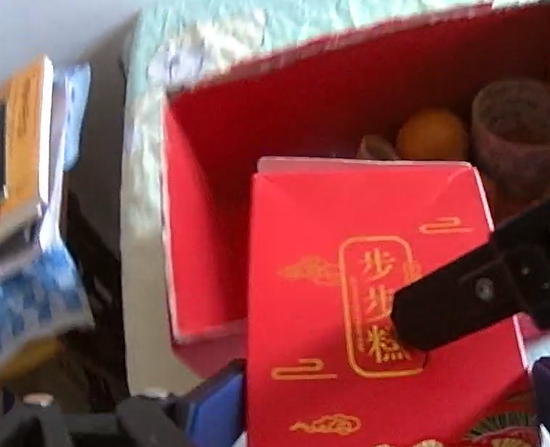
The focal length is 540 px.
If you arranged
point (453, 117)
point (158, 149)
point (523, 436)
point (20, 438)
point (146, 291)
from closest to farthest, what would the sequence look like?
1. point (20, 438)
2. point (523, 436)
3. point (453, 117)
4. point (146, 291)
5. point (158, 149)

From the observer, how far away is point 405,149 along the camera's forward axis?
0.378 meters

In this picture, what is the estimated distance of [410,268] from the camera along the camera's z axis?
14.7 cm

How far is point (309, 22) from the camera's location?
0.582 metres

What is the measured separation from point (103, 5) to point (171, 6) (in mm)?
104

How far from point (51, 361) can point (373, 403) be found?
1.276 feet

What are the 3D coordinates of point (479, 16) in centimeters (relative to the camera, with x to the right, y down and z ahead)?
(13.3, -14.3, 33.0)

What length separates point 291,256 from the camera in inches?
6.01

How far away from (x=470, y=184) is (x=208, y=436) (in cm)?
11.0

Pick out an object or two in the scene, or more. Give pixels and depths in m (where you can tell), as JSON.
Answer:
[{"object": "flat red carton", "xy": [317, 319], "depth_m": 0.140}, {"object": "large open red box", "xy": [194, 203]}]

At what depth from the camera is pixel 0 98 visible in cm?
61.1

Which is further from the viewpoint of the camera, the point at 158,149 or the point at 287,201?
the point at 158,149

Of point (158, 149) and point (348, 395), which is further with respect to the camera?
point (158, 149)

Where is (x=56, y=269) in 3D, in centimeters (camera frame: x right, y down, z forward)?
(-20.4, 4.0, 47.0)

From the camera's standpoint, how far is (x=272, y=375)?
0.430ft

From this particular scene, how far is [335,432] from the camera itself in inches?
4.81

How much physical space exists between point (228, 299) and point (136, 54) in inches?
15.89

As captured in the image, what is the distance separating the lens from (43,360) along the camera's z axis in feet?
1.418
